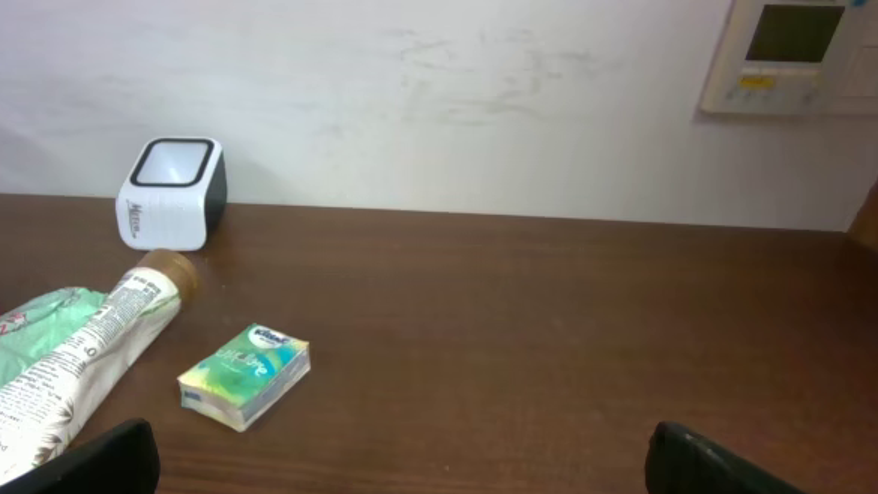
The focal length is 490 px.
> Looking through the back of a transparency of this image, is the white tube on the right or left of the green tissue pack?
right
> If you covered the half of the photo that doesn't show the green tissue pack, which half would stay visible, right or left?
left
> If a rail moved the gripper sideways until it reached the white tube, would it carry the gripper right or left in the camera image?
left
